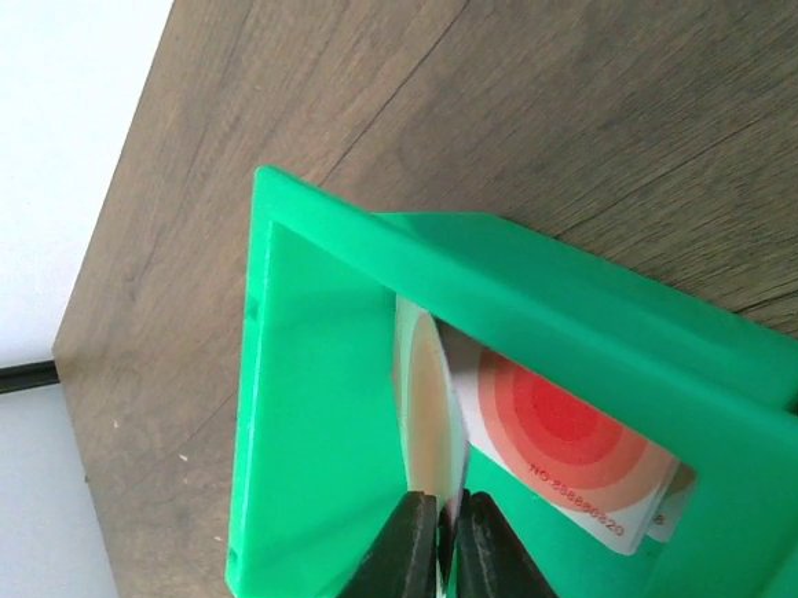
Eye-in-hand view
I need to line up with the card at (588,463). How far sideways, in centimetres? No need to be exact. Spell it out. right three centimetres
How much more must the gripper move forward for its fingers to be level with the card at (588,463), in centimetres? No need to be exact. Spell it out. three centimetres
